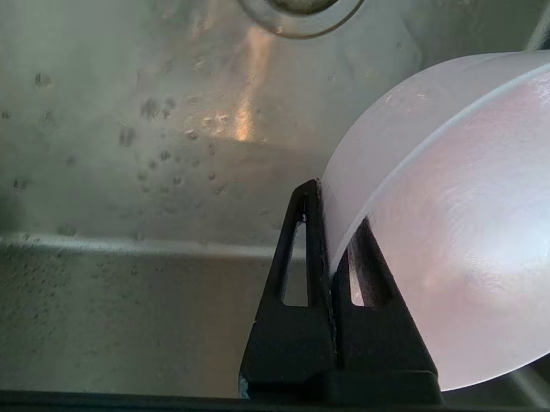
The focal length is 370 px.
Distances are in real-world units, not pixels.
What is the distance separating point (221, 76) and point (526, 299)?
0.252m

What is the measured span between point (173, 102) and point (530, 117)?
0.795 feet

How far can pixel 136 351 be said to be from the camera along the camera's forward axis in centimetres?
26.8

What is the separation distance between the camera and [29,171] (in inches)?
11.30

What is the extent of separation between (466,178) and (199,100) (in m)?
0.216

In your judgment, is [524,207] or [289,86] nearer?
[524,207]

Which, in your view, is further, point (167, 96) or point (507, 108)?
point (167, 96)

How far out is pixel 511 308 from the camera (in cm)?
16.1

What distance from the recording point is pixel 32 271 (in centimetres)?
30.2

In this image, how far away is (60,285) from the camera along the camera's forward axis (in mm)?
299

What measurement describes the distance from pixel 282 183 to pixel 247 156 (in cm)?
4.5

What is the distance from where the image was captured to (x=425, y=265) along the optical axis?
0.170 metres

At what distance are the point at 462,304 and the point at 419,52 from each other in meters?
0.257

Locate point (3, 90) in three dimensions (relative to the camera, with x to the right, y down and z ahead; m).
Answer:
(-0.187, -0.080, 0.259)

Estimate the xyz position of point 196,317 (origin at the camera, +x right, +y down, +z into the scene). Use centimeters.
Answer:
(-6.3, 9.0, 30.0)

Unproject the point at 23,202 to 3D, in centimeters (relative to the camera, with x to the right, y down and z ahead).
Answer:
(-19.9, -0.3, 29.8)

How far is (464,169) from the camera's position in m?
0.154

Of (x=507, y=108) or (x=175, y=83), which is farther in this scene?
(x=175, y=83)

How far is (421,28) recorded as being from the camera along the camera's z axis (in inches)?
12.90

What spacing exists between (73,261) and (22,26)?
181 mm

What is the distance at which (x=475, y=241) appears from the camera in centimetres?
16.7
